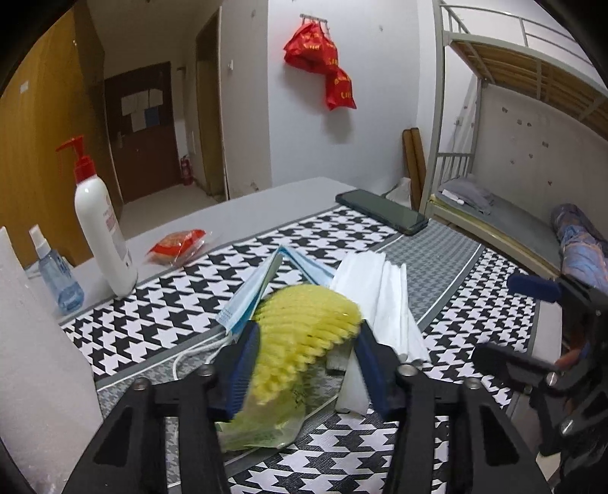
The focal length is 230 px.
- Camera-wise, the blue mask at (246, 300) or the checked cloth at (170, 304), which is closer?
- The blue mask.
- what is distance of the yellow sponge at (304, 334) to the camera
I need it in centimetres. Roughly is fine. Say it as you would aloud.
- Ten centimetres.
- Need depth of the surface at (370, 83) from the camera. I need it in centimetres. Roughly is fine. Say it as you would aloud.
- One hundred thirty centimetres.
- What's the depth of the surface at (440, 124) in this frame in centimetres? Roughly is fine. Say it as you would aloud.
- Ninety-four centimetres.
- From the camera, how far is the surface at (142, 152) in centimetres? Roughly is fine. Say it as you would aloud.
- Two hundred fifty-three centimetres.
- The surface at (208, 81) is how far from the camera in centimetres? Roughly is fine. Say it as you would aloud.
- One hundred seventy-seven centimetres.
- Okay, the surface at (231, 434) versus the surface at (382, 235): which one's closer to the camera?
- The surface at (231, 434).
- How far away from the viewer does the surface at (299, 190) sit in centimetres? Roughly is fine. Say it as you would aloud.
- Forty-eight centimetres.
